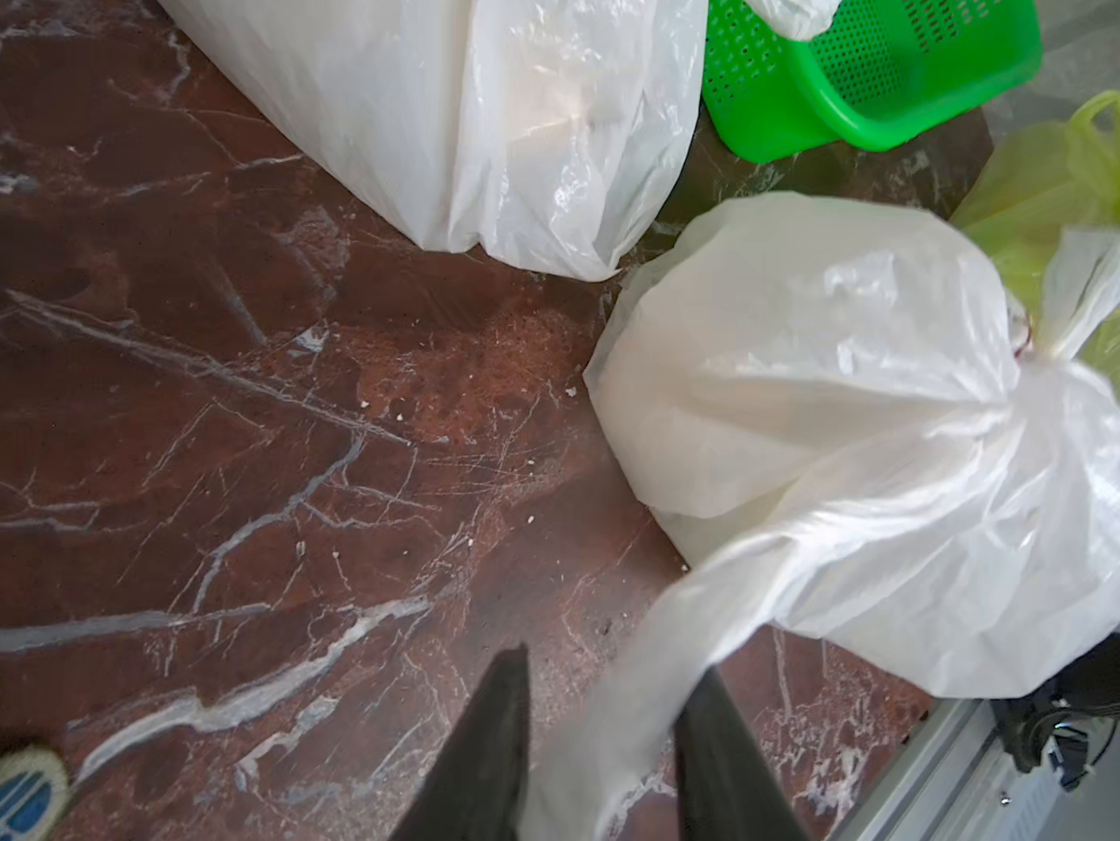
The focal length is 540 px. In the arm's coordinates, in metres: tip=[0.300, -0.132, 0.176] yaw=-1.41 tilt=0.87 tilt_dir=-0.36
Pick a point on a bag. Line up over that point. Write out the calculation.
Bag: pixel (464, 36)
Where the gripper would land: (603, 675)
Gap right in the image ≈ -0.016 m
Gap up in the image ≈ 0.179 m
Image right, in the arm's axes = (cos(yaw), sin(yaw)) = (cos(-1.41), sin(-1.41)) = (0.160, -0.987)
Image up, in the arm's axes = (-sin(yaw), cos(yaw)) = (0.987, 0.160)
Move = gap right × image right + gap up × image up = -0.016 × (0.160, -0.987) + 0.179 × (0.987, 0.160) = (0.174, 0.044) m
Target = tip + move = (0.300, -0.132) + (0.174, 0.044) = (0.474, -0.088) m
Distance to move = √(0.174² + 0.044²) = 0.179 m
Lined up before moving (within 0.02 m)? 0.179 ≥ 0.02, so no
